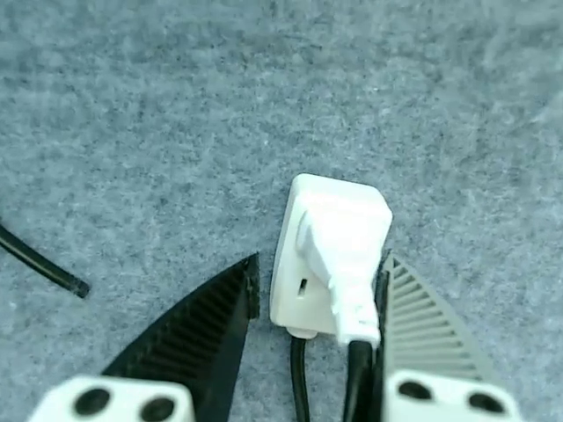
[request] How much distance separates the camera from point <500, 129> in m?
[reply] roughly 0.129m
[request] Compare the plug at <344, 236> with point <527, 199>: which one is closer to the camera?
[reply] the plug at <344, 236>
[request] Need to know how much deeper point <325, 335> is than the socket at <290, 264>. (in m)
[reply] roughly 0.027m
[request] How far does point <327, 112> lie from the point of view of this shot in m?
[reply] roughly 0.127m
[request] Compute the depth of point <56, 46> in camera coordinates. (in m)
[reply] roughly 0.120m
